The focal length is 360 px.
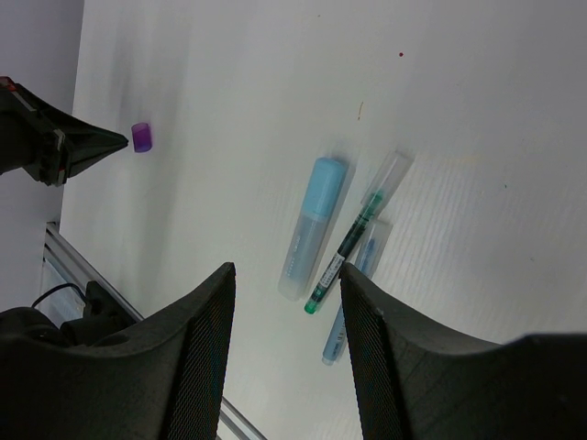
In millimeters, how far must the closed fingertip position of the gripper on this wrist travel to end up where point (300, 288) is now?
148

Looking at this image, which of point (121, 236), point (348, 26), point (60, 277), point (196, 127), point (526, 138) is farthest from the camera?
point (60, 277)

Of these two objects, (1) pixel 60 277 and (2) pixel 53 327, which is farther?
(1) pixel 60 277

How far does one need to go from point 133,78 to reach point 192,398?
1.555ft

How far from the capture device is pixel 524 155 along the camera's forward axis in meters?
0.20

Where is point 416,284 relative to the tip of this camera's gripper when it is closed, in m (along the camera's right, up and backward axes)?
(0.086, -0.022, -0.092)

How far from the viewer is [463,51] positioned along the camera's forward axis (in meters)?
0.22

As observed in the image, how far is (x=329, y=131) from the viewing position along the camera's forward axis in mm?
279

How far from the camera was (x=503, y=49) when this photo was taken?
205 mm

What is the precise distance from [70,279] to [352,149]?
21.99 inches

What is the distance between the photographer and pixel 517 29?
7.89 inches

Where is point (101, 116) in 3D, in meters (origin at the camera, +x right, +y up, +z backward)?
(-0.276, 0.151, -0.516)

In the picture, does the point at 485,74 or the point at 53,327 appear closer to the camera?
the point at 485,74

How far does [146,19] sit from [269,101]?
24.4 cm

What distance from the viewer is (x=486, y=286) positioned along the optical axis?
0.21 m

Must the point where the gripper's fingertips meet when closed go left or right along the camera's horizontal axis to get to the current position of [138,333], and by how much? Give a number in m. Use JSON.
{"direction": "left", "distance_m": 0.032}

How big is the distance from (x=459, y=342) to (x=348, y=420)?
0.806 feet

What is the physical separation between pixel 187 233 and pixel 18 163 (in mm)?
181

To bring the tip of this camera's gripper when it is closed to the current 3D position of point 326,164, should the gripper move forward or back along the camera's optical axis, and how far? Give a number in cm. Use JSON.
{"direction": "forward", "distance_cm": 11.2}

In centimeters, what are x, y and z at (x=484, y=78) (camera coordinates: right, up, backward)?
(11.5, 8.5, -21.1)

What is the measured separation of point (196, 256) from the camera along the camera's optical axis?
0.39 m

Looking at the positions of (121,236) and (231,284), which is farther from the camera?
(121,236)

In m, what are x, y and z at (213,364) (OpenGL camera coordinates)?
(-0.023, -0.041, -0.103)

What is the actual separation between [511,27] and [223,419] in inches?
15.95

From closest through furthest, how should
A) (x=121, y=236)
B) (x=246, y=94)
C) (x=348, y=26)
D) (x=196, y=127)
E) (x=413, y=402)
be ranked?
(x=413, y=402)
(x=348, y=26)
(x=246, y=94)
(x=196, y=127)
(x=121, y=236)

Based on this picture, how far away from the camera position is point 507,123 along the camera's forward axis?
205 mm

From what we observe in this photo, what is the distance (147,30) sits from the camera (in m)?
0.43
